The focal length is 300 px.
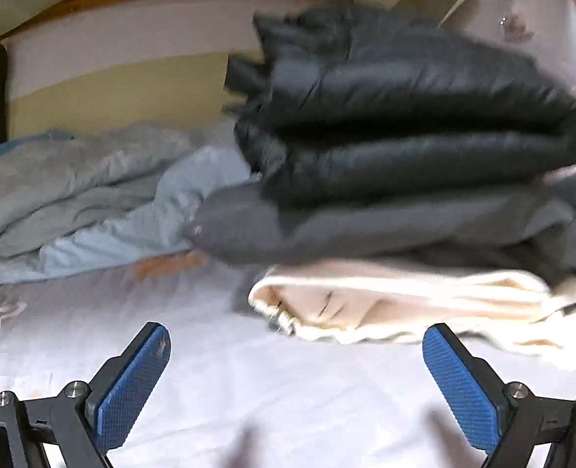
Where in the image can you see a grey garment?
(387, 230)

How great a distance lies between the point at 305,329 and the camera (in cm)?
24.2

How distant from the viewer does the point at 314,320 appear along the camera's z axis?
0.808 ft

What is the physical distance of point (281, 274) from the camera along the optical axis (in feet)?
0.77

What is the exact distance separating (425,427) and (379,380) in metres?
0.05

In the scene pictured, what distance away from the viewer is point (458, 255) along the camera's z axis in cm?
19.3

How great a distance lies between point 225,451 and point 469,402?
132 millimetres

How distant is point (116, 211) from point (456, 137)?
67.3 centimetres

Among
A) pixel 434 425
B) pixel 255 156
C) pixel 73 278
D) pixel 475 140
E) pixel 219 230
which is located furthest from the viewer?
pixel 73 278

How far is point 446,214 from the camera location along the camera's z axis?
6.76 inches

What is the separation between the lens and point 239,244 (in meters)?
0.23

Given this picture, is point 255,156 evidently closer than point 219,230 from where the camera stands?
Yes

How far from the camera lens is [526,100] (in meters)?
0.13

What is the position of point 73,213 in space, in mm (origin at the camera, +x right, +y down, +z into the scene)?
(-471, -46, 545)

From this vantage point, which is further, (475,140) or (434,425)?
(475,140)

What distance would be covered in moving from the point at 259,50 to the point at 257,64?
1.00 meters

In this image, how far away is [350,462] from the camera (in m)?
0.12

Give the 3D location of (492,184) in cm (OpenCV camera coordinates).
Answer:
(13.4, -3.3, 16.5)
